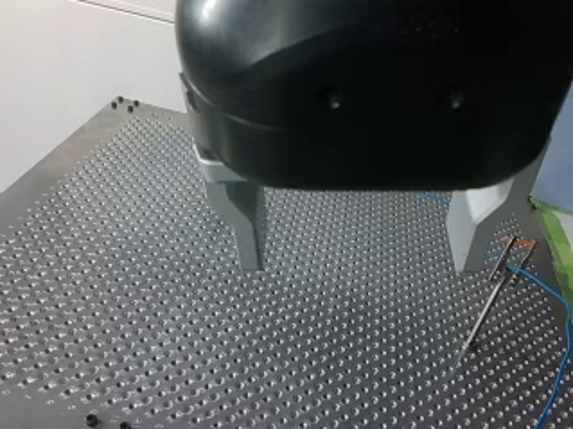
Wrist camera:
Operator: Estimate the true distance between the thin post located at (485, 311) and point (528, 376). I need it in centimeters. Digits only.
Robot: 9.6
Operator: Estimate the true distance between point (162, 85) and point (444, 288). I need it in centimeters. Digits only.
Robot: 112.2
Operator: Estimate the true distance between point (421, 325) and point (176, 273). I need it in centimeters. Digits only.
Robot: 31.1
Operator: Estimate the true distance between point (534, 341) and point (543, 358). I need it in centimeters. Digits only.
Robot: 2.8
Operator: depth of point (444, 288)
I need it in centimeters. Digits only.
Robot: 75.0
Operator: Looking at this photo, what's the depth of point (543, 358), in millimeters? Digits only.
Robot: 664
